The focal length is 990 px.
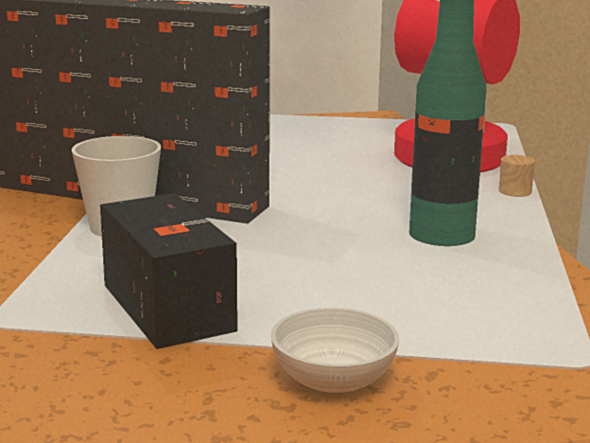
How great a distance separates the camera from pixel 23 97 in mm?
978

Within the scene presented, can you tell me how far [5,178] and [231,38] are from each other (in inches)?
11.99

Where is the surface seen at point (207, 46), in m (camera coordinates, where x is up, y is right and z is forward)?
(0.157, -0.078, 0.888)

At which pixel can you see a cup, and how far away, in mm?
(114, 173), 863 mm

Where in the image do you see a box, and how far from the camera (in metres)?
[126, 89], 0.932 metres

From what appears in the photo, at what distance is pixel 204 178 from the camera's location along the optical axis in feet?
3.061

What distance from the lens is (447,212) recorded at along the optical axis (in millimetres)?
875

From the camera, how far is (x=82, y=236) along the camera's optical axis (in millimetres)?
899

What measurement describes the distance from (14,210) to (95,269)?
182mm

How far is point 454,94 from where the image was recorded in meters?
0.838

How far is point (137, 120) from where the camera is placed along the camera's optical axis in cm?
93.9

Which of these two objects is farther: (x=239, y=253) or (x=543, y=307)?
(x=239, y=253)

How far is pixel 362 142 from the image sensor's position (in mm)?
1200

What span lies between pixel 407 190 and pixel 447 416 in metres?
0.436

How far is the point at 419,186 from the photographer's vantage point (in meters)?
0.881

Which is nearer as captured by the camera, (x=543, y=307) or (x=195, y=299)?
(x=195, y=299)

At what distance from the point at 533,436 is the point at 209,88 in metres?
0.447

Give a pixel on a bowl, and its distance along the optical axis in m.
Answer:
(335,345), 0.686 m

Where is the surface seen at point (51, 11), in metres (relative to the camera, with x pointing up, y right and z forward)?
(0.199, -0.231, 0.934)
